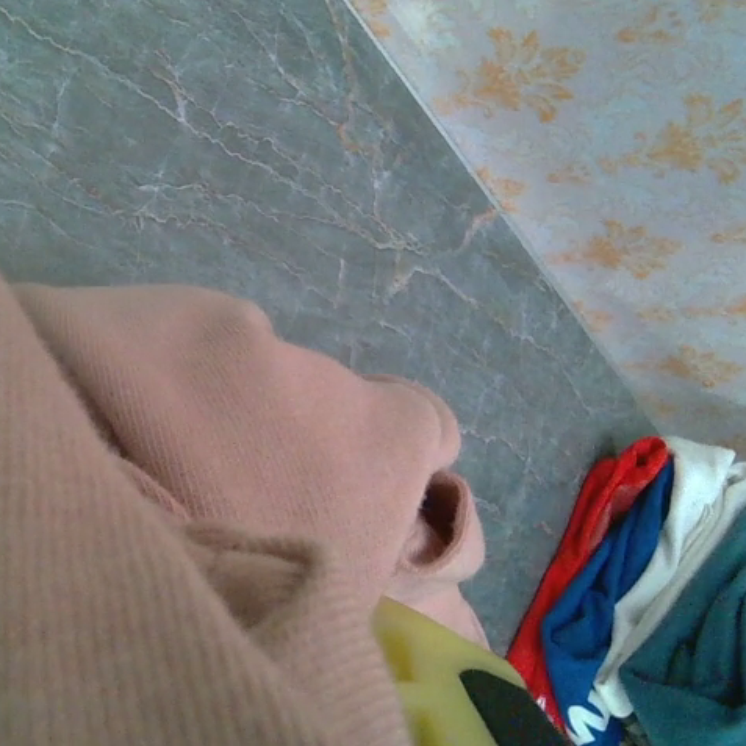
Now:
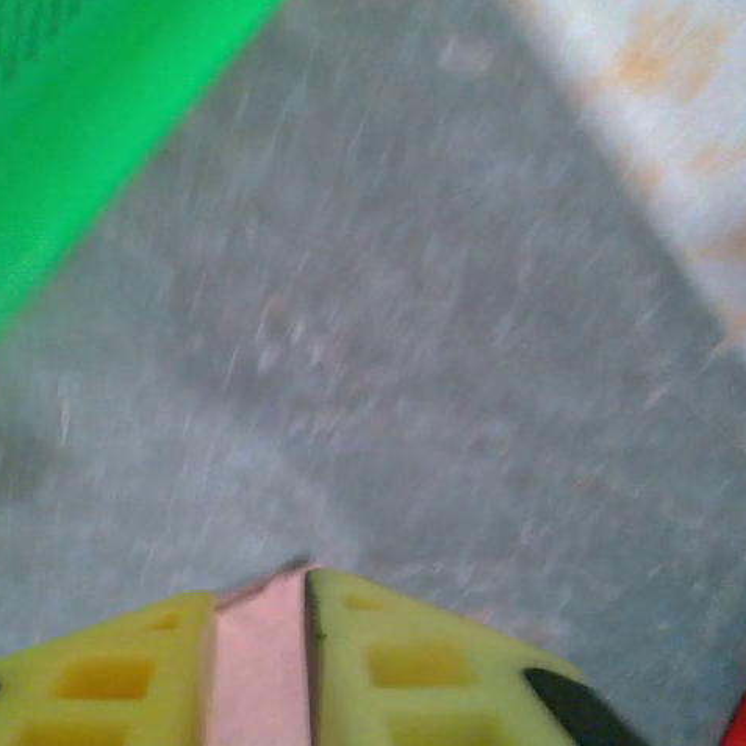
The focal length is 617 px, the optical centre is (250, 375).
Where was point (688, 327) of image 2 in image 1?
[441, 193]
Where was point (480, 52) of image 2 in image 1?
out of view
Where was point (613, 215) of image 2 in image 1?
[323, 39]
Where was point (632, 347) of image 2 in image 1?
[365, 218]
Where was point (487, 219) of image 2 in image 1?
[107, 26]
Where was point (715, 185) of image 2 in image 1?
out of view
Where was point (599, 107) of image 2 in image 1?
out of view
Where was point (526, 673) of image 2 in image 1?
on the gripper
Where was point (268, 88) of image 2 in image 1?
out of view
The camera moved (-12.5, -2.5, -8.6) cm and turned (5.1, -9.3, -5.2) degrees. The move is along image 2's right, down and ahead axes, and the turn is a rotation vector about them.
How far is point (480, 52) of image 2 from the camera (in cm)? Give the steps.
Match in image 1: out of view, so can't triangulate
Depth ≈ 31.1 cm
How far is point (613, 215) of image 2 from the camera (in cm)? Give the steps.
Match in image 1: (323, 39)
Lens distortion: small
Without the rotation = (323, 39) rotated by (-5.1, 9.3, 5.2) degrees = (450, 109)
Disparity in x = 450 - 613 = -163 px
Pixels from centre = 450 - 250 = 200 px
Depth = (focal length × move right - pixels from centre × move ahead) / disparity = (617 × (-12.5) - 200 × (-8.6)) / (-163) = (-7712.5 - (-1720)) / (-163) = -5992.5 / (-163) = 36.8 cm
